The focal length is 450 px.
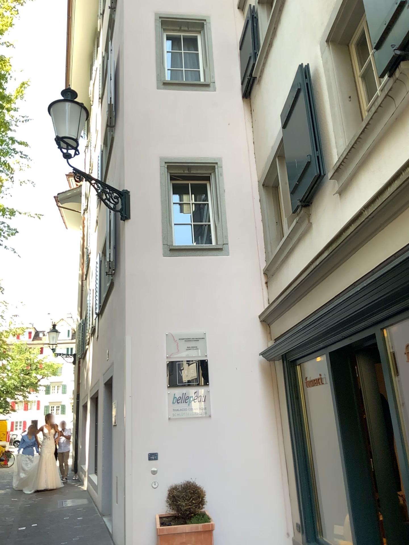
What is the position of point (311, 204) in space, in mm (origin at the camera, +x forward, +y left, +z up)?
(4113, -957, 604)

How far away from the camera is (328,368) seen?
410 cm

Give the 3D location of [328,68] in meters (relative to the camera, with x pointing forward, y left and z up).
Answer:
(3.85, -1.04, 1.72)

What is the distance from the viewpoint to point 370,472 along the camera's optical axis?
3762 mm

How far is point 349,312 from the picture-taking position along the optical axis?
121 inches

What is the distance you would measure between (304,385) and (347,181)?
2268mm

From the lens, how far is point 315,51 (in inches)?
158

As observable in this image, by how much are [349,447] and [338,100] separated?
2.88 m

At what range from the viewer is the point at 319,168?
12.3 ft

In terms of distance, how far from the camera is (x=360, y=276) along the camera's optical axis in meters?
2.91

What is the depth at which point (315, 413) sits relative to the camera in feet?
15.1

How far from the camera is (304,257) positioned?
13.9 ft

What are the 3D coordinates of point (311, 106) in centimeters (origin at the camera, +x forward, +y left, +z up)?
(402, -94, 146)

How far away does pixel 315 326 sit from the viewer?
139 inches

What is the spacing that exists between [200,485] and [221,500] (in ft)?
0.86
